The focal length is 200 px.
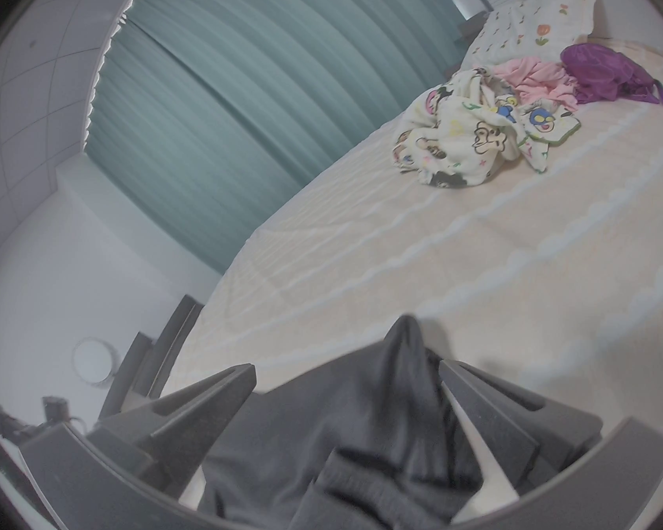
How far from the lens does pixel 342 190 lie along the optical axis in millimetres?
556

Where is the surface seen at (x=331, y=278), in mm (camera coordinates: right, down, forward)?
(-1, 19, 299)

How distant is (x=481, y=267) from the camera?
141 mm

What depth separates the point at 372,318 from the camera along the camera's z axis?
19.6 cm

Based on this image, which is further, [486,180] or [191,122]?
[191,122]

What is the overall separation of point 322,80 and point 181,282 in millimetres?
2359

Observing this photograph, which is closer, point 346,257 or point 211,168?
point 346,257

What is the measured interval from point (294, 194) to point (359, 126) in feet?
2.40

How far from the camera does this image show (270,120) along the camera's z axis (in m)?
1.22

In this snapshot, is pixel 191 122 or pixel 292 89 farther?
pixel 191 122

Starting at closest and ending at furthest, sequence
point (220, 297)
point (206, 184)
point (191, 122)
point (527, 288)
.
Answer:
point (527, 288) → point (220, 297) → point (191, 122) → point (206, 184)

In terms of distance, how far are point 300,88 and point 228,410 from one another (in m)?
1.56

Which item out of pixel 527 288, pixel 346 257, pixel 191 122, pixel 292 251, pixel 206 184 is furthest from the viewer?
pixel 206 184

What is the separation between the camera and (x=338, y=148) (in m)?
1.31

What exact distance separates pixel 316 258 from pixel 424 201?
0.694 ft

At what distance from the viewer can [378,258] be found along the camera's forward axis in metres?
0.25

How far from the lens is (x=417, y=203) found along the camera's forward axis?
10.26 inches

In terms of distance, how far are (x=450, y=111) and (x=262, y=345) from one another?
41.6 centimetres

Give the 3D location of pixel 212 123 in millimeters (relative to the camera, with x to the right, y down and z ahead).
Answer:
(-920, -1073, 1242)

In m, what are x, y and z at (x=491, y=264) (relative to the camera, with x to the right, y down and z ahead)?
(0.127, 0.000, 0.136)

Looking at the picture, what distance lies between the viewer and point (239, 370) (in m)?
0.08

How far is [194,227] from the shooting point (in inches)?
78.34

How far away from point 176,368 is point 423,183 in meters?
1.03
